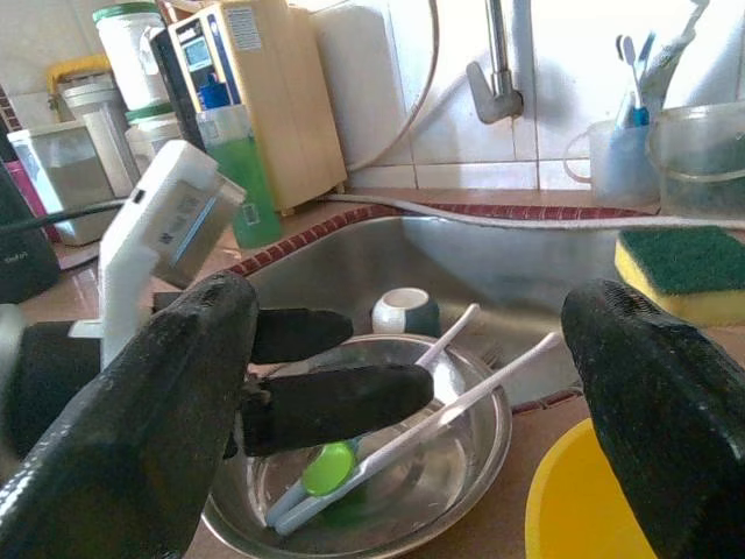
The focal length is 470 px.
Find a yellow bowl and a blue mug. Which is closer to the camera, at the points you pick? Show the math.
Yellow bowl: pixel (565, 495), depth ≈ 12.3 cm
Blue mug: pixel (408, 309), depth ≈ 50.6 cm
Compare the depths: 12.3 < 50.6
Closer to the camera: yellow bowl
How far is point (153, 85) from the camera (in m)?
0.798
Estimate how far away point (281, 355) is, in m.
0.206
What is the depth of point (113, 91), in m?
0.961
